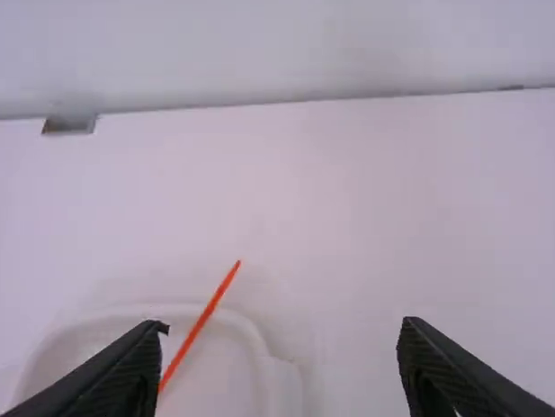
### Depth-wise, how much farther is the spot at pixel [119, 141] than the spot at pixel [96, 4], in cm? No need to be exact.
7 centimeters

### Depth estimate for the spot at pixel [165, 193], please. In cm, please. No need to be exact.
39 centimeters

### What's the z-distance of the spot at pixel [501, 107] from the camera, in cm? No need to be exact.
43 centimeters

### Distance of the spot at pixel [271, 97] from the lens, in cm? No need to be exact.
46 centimeters

### how far away is the spot at pixel [271, 97] from the spot at pixel [255, 139]
In cm, please. No need to be exact.
7 centimeters

### dist the spot at pixel [501, 107] to the spot at pixel [96, 4], in cm? No need to be exact.
47 centimeters

